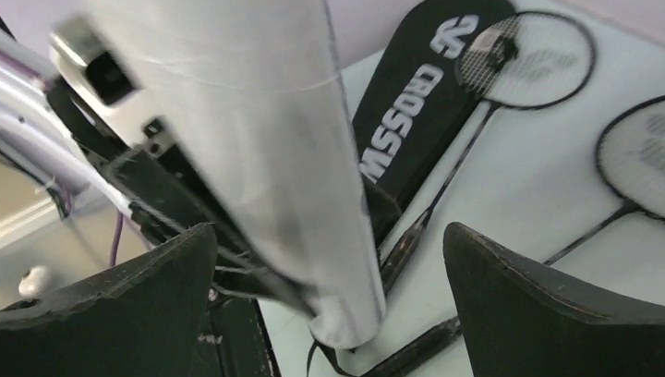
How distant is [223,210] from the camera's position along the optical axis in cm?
19.8

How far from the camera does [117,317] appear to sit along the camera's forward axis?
82 millimetres

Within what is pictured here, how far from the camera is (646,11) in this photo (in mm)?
612

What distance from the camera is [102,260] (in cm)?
65.2

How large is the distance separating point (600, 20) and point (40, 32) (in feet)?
2.979

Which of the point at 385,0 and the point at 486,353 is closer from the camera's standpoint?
the point at 486,353

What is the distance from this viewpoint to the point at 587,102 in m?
0.570

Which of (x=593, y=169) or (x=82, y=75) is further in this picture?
(x=593, y=169)

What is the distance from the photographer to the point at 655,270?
41.3 centimetres

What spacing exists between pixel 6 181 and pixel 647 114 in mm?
1106

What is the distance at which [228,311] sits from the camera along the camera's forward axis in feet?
1.716

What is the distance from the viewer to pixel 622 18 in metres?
0.651

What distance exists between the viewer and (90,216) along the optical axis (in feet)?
2.398

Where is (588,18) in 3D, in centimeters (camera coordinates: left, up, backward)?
(-44.4, 29.6, -68.2)

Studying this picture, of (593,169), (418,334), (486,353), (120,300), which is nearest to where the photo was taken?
(120,300)

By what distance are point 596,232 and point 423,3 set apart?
0.569m

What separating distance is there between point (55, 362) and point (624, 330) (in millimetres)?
88

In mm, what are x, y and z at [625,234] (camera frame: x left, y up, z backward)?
(-328, -51, -444)

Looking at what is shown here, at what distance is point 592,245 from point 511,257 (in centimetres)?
42.2

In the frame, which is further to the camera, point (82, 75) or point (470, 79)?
point (470, 79)

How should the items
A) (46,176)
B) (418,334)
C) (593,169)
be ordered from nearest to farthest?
(418,334) < (593,169) < (46,176)

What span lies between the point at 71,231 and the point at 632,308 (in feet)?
2.769

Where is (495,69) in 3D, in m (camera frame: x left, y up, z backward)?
(-0.269, 0.196, -0.654)
